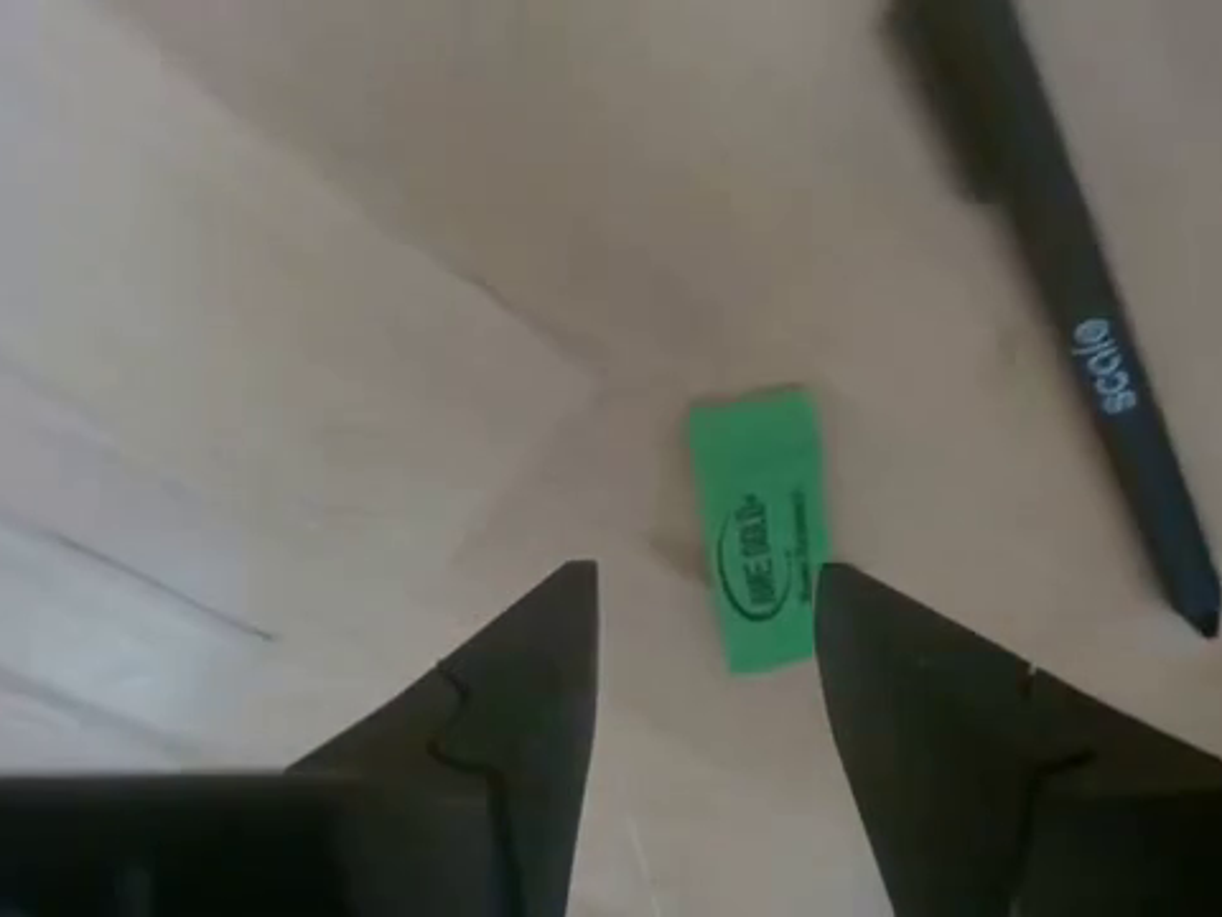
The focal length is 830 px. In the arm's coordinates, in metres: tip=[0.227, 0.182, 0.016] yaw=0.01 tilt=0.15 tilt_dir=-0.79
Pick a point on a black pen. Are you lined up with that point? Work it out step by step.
Black pen: pixel (963, 42)
Going straight down, the gripper lands at: (700, 515)
Offset right in the image ≈ 0.031 m
Offset up in the image ≈ 0.066 m
Image right, in the arm's axes = (cos(yaw), sin(yaw)) = (cos(0.01), sin(0.01)) = (1.000, 0.010)
Image up, in the arm's axes = (-sin(yaw), cos(yaw)) = (-0.010, 1.000)
Move = offset right × image right + offset up × image up = 0.031 × (1.000, 0.010) + 0.066 × (-0.010, 1.000) = (0.030, 0.066) m
Goal = tip + move = (0.227, 0.182) + (0.030, 0.066) = (0.257, 0.248) m
Distance to move = √(0.030² + 0.066²) = 0.072 m
Lined up (within 0.02 m)? 0.072 ≥ 0.02, so no
